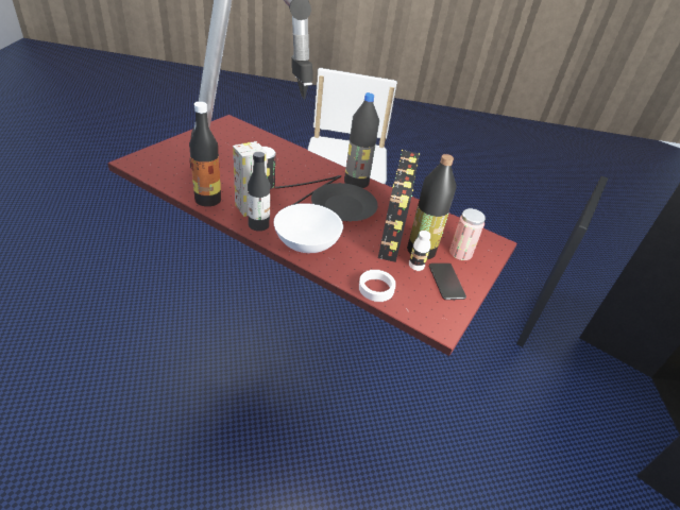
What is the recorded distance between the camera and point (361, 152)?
1.543 meters

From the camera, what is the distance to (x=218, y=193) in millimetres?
1457

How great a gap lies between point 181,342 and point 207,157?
1.091 meters

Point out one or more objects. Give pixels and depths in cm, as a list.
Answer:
- phone [447,282]: 130.5 cm
- bottle [434,205]: 126.0 cm
- bowl [307,227]: 142.0 cm

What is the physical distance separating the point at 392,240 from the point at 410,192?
14.4cm

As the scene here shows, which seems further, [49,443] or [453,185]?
[49,443]

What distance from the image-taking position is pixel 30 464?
67.81 inches

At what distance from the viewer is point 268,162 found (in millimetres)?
1493

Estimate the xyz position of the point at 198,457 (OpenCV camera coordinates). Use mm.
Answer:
(-511, 733, 1788)

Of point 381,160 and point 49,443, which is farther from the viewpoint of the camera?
point 381,160

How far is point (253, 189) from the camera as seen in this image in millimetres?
1311

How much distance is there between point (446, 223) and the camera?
1.533 m

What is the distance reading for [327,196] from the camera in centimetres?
156.4

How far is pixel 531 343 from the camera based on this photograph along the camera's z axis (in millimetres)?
2367

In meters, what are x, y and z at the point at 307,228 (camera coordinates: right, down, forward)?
(-0.093, -0.077, 1.419)

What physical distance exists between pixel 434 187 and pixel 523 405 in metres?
1.326

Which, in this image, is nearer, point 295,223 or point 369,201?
point 295,223

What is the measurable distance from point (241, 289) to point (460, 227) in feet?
4.629
